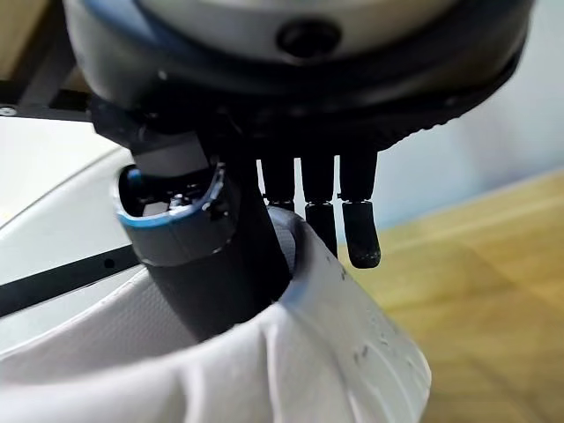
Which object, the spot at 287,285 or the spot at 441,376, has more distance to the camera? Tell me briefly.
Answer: Probably the spot at 441,376.
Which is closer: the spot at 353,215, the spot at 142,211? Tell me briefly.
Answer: The spot at 142,211, by the look of it.
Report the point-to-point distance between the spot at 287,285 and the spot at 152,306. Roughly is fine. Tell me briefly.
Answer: Approximately 61 mm.
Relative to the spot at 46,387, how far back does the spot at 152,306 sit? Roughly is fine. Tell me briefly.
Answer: Approximately 31 mm.
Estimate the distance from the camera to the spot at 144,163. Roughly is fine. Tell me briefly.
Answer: The camera is 61 mm from the spot at 144,163.
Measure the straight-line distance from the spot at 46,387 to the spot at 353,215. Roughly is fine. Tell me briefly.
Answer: The distance is about 132 mm.
